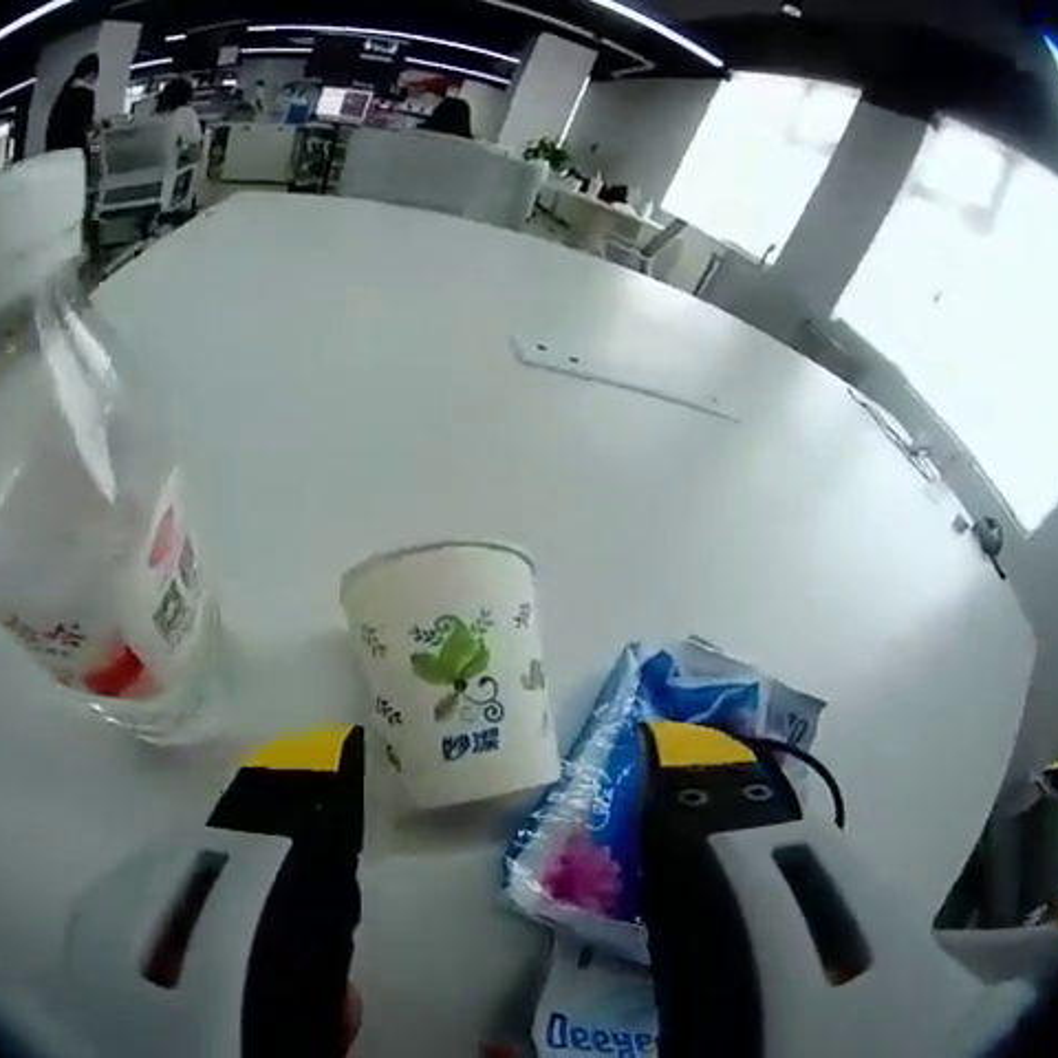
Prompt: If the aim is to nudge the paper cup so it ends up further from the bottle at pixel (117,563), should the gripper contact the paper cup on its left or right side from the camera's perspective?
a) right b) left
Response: b

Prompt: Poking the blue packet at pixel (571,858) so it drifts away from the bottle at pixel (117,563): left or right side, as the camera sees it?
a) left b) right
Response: a

